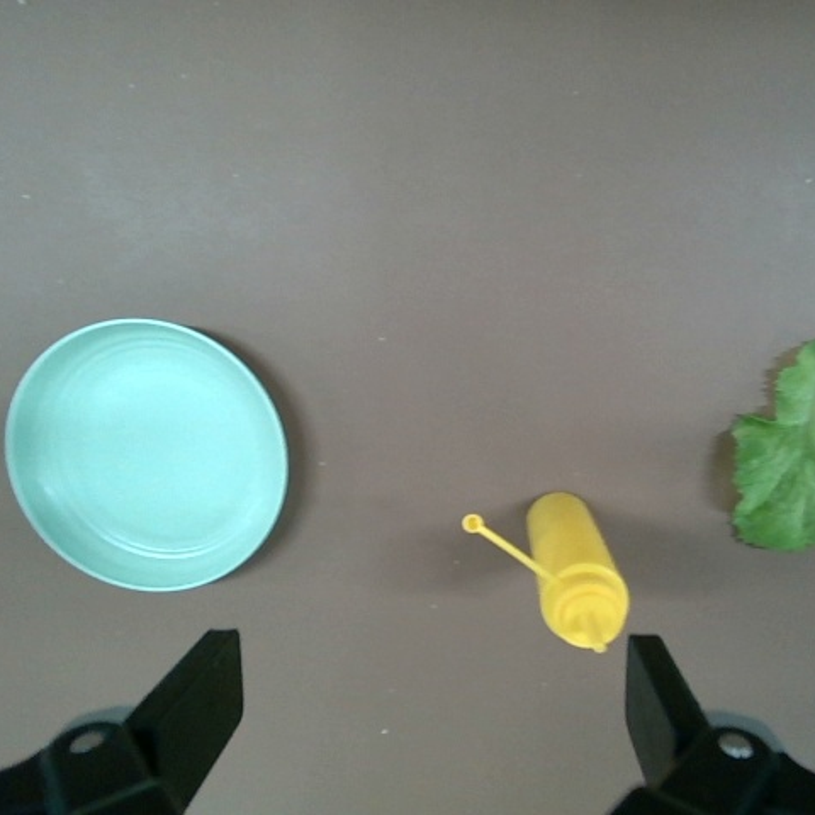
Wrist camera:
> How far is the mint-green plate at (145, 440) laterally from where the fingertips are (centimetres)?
23.4 centimetres to the left
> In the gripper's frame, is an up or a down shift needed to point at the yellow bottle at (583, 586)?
Down
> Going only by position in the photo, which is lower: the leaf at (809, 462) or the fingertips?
The fingertips
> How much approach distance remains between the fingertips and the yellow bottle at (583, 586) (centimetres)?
Approx. 17.9 centimetres
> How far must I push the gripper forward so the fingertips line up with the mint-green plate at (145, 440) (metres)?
Approx. 0.320 metres
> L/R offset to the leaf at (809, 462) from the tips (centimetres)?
25.0 centimetres to the right
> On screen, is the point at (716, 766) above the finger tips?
No
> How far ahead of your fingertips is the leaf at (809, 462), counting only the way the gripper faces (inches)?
Approx. 12.1 inches
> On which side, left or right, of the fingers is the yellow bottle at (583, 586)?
Right
